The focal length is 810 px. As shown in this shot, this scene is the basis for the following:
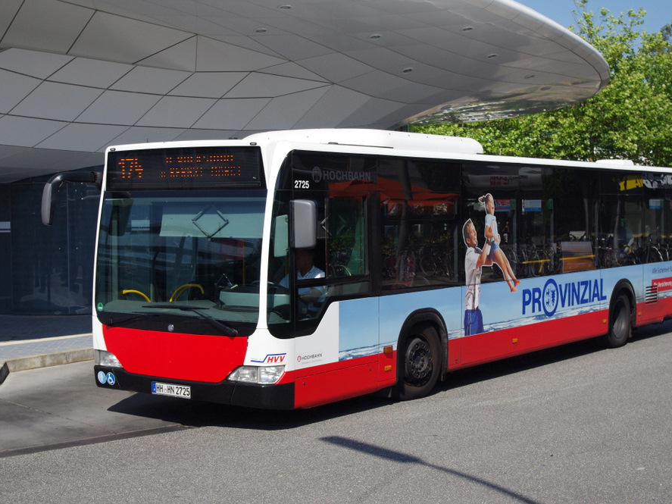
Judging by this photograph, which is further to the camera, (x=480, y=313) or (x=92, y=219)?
(x=92, y=219)

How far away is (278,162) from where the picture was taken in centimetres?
758

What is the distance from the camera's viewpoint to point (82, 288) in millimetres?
18123

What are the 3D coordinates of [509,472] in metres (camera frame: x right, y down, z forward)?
(1.36, 1.72, 6.29)

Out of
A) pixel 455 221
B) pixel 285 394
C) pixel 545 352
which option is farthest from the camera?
pixel 545 352

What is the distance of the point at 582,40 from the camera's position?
653 inches

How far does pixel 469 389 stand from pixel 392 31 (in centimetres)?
699

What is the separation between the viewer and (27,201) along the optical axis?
59.7ft

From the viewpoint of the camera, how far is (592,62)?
18.1 meters

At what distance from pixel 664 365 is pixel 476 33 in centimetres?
679

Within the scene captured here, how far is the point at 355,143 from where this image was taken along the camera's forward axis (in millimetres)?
8982

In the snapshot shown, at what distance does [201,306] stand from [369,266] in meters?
1.82

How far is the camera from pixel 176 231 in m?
7.95

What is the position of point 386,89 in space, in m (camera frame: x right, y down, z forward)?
(1.13, -3.67, 18.20)

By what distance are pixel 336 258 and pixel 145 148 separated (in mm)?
2248

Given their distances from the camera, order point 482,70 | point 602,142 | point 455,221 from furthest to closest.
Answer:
point 602,142 > point 482,70 > point 455,221

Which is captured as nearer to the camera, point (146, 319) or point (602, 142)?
point (146, 319)

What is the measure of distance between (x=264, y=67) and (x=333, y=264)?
9.33 meters

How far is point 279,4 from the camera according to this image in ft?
41.6

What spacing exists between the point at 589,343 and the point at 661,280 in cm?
185

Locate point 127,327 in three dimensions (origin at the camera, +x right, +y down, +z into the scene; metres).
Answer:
(-2.10, 0.77, 8.22)

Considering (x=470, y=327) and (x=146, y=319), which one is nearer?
(x=146, y=319)

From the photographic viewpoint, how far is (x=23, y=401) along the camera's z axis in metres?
9.61
